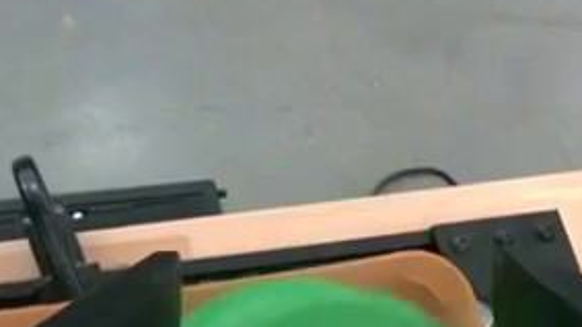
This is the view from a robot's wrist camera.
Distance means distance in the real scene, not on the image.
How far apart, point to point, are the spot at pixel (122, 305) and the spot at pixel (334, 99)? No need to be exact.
Approx. 51 inches
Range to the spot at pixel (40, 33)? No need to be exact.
Approx. 53 inches
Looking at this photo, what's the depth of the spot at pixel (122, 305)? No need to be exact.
Approx. 3 inches
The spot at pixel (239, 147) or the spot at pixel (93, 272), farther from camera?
The spot at pixel (239, 147)
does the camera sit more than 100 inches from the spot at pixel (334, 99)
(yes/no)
No
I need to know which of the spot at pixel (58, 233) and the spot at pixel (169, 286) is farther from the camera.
The spot at pixel (58, 233)
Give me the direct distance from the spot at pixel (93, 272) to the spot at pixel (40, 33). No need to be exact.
Approx. 48 inches
